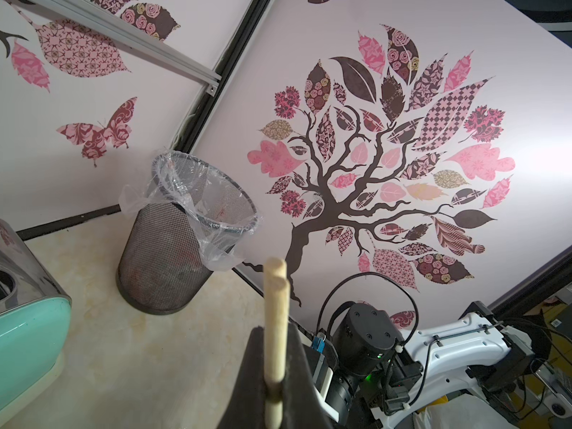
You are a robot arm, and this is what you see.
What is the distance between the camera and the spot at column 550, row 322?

76.0cm

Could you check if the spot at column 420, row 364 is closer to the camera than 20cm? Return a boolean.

False

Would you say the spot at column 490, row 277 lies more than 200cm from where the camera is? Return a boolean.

False

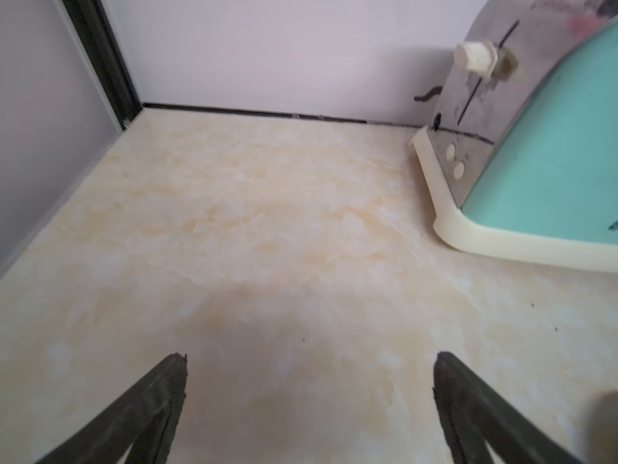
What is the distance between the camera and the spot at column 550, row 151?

17.4cm

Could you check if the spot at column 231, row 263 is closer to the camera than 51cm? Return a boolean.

True

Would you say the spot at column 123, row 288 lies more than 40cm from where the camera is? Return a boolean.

False

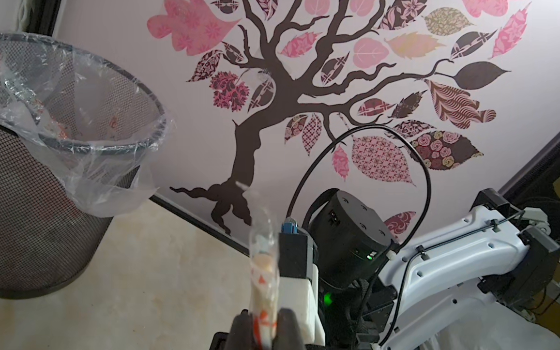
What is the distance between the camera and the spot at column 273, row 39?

63.9cm

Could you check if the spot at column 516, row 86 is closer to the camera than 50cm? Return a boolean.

False

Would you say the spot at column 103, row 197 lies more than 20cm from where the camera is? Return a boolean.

True

